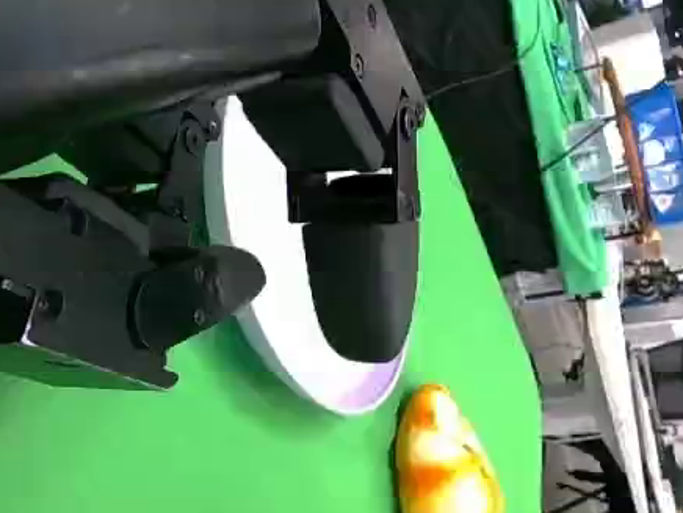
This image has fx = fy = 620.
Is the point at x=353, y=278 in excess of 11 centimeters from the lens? yes
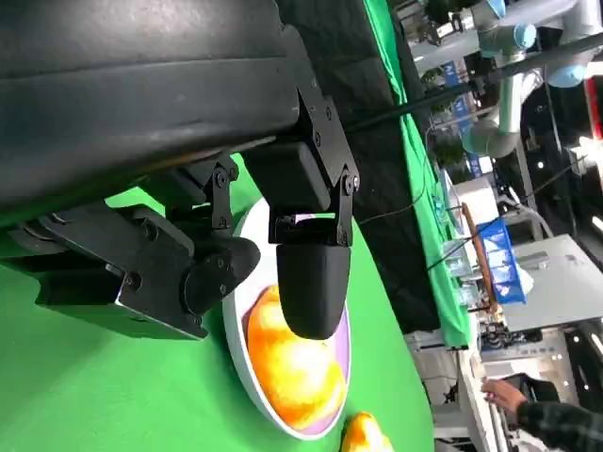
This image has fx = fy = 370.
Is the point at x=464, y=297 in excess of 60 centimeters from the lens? yes
